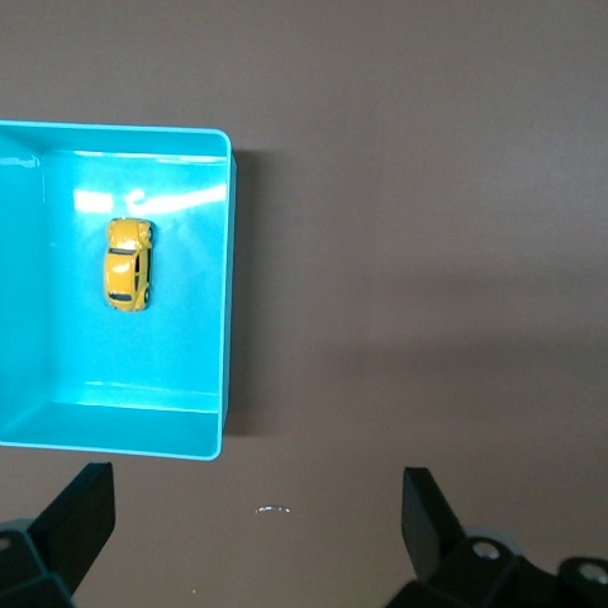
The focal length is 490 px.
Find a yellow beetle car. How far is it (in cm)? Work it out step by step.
Location: (127, 265)
Endpoints: (125, 310), (129, 218)
Size in pixels = √((129 − 125)² + (310 − 218)²) = 92 px
Real size ≈ 10.2 cm
Distance = focal length × real size ÷ size in pixels = 490 × 10.2 ÷ 92 = 54.3 cm
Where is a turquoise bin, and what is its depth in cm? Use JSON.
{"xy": [9, 380], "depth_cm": 51.3}
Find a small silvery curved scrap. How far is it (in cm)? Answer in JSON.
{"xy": [272, 509], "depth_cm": 61.2}
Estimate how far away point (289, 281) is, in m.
0.566
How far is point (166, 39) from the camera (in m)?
0.528
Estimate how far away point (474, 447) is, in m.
0.590
